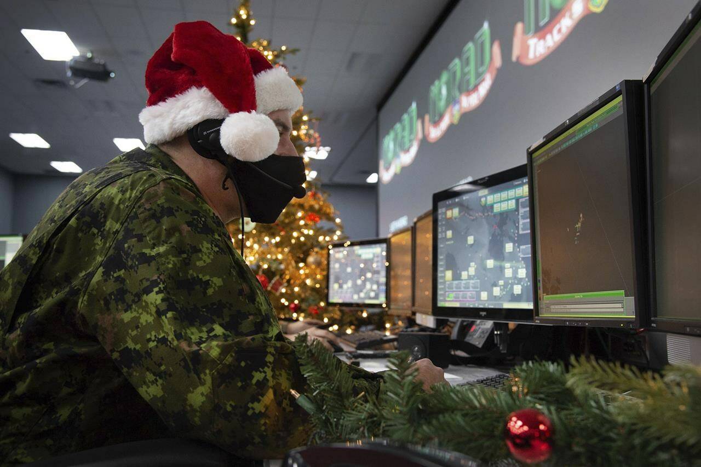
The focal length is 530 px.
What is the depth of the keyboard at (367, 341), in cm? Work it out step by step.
Edges: (339, 342), (397, 338)
True span ≈ 22.8 cm
Span in pixels = sqrt((397 - 339)^2 + (342 - 338)^2) = 58 px
Depth = focal length * true span / span in pixels = 530 * 22.8 / 58 = 208.3 cm
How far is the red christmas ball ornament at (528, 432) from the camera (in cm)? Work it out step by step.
Edges: (528, 408), (528, 463)
True span ≈ 3.4 cm
Span in pixels = 463 - 408 = 55 px
Depth = focal length * true span / span in pixels = 530 * 3.4 / 55 = 32.8 cm
